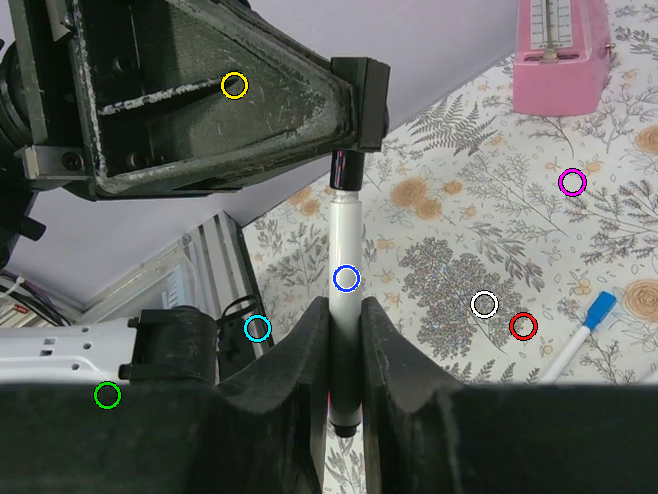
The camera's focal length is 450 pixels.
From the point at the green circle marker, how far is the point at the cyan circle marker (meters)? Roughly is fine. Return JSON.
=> {"result_m": 0.51}
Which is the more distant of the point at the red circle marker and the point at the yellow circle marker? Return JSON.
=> {"result": "point at the red circle marker"}
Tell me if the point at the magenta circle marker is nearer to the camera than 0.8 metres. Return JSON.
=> {"result": true}
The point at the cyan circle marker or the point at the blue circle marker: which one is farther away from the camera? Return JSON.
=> {"result": "point at the cyan circle marker"}
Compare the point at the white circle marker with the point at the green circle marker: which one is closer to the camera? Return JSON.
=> {"result": "point at the green circle marker"}
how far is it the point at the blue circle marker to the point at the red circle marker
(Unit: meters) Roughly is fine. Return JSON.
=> {"result_m": 0.33}
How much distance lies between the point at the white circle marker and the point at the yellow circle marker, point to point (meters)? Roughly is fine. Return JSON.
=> {"result_m": 0.36}
